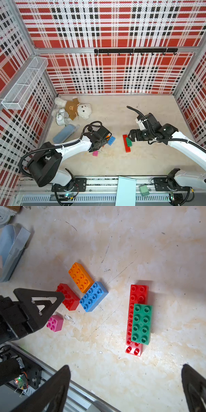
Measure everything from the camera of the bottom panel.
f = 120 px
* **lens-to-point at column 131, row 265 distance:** 0.235 metres.
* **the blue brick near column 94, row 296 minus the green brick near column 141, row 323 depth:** 0.072 metres.
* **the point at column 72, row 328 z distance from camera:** 0.330 metres.
